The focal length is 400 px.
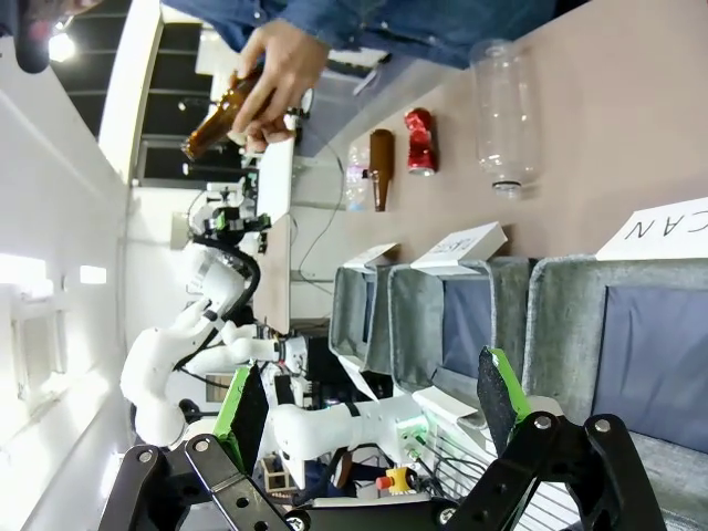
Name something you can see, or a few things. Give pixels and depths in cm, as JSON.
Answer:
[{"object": "CAN basket", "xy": [553, 333], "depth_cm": 41.3}]

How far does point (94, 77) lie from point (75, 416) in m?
4.87

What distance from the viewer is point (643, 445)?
0.32 m

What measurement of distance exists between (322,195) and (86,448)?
125.43 inches

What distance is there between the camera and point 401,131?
2.906 feet

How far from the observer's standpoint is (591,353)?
403 mm

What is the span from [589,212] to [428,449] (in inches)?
29.63

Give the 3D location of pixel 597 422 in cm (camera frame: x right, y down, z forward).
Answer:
(6.7, 4.1, 9.2)

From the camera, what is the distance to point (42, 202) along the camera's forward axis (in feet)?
8.08

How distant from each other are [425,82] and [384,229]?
1.98m

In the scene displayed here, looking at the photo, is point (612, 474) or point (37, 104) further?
point (37, 104)

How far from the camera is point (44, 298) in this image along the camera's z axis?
8.144 ft

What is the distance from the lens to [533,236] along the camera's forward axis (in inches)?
20.57

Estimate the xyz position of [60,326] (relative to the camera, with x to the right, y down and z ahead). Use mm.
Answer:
(-2492, 455, 2755)

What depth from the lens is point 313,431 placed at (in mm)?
873

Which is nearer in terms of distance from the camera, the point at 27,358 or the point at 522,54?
the point at 522,54

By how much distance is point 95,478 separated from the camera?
2977mm

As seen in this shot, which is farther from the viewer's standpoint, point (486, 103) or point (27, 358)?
point (27, 358)
